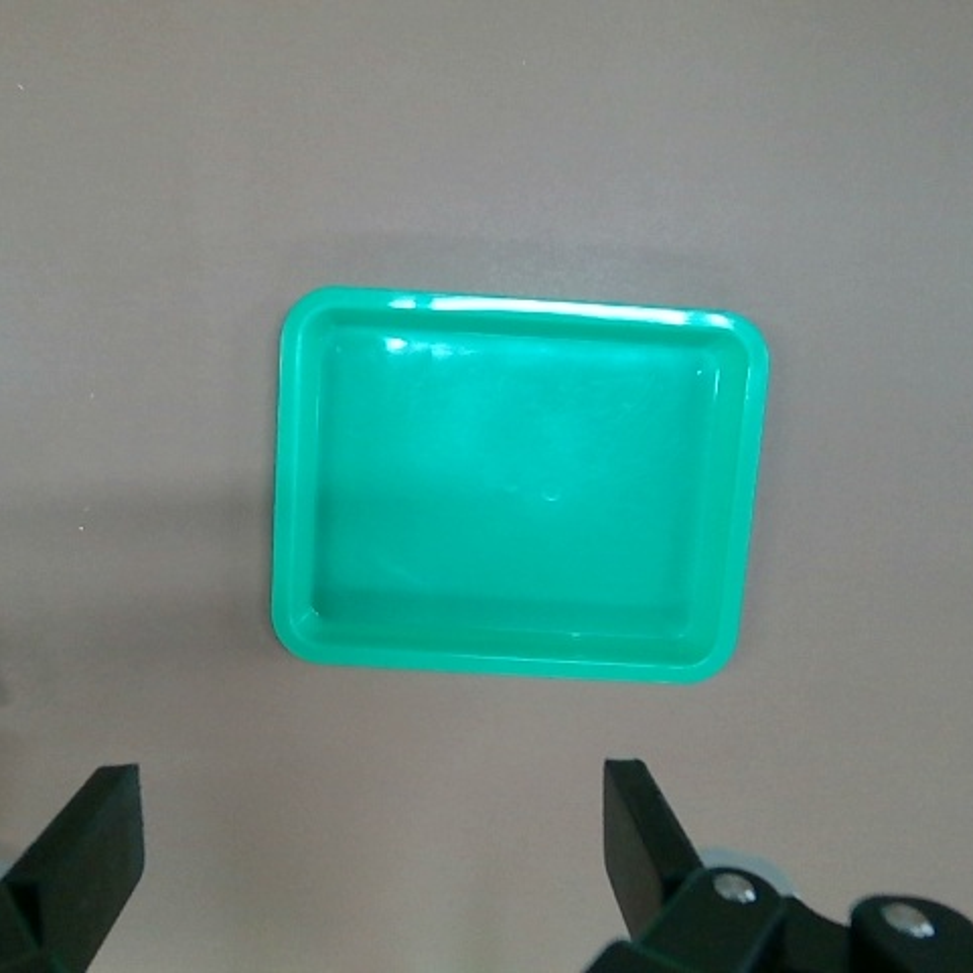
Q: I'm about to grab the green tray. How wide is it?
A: About 13.1 inches across.
